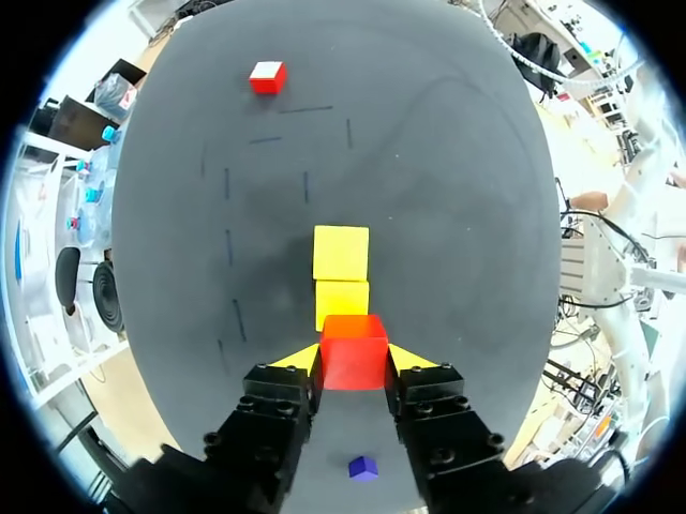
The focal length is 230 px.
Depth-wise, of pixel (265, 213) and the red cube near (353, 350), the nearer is the red cube near (353, 350).
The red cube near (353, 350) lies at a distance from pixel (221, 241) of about 18.0 centimeters.
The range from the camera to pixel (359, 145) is 20.8 centimeters.
